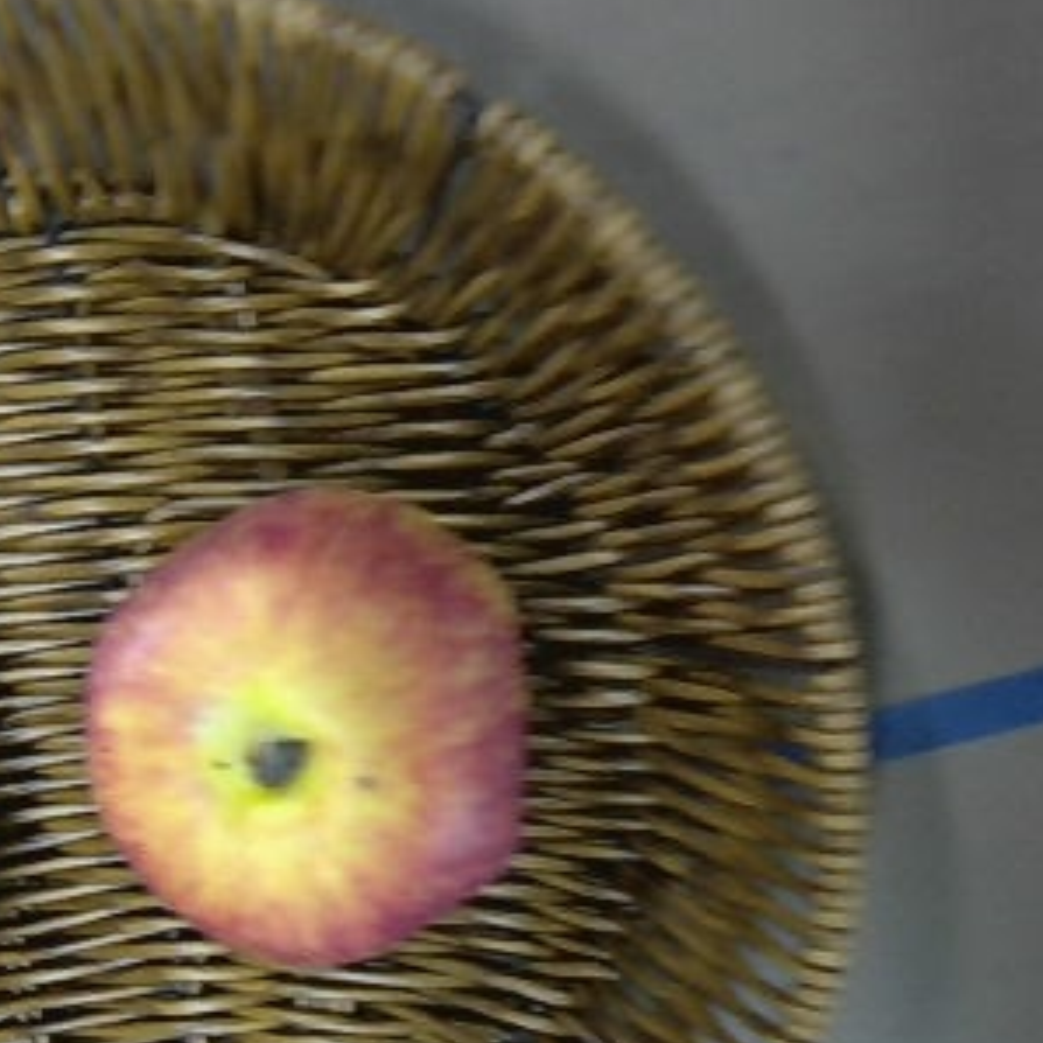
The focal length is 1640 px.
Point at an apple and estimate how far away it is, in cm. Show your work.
Location: (306, 694)
Opposite edges: (308, 488), (308, 967)
Size in the image = 967 − 488 = 479 px
Real size ≈ 7.8 cm
Depth = focal length × real size / size in the image = 1640 × 7.8 / 479 = 26.7 cm
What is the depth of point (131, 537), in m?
0.301
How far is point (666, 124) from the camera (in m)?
0.298
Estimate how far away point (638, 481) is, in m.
0.287
